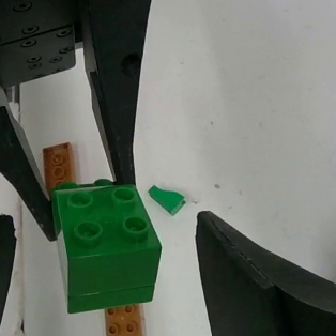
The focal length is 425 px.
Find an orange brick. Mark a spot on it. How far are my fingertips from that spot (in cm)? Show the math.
Where the fingertips would meet: pixel (105, 223), depth ≈ 14.9 cm
Orange brick: pixel (127, 328), depth ≈ 37.6 cm
Ahead = object depth - fingertip depth = 37.6 - 14.9 = 22.7 cm
Right of the fingertips ≈ 1.2 cm
Down from the fingertips ≈ 12.2 cm
Straight-line distance = sqrt(ahead^2 + right^2 + down^2) = sqrt(22.7^2 + 1.2^2 + 12.2^2) = 25.8 cm
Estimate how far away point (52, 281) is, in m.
0.42
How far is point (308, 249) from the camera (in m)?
0.37
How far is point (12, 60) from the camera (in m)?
0.18
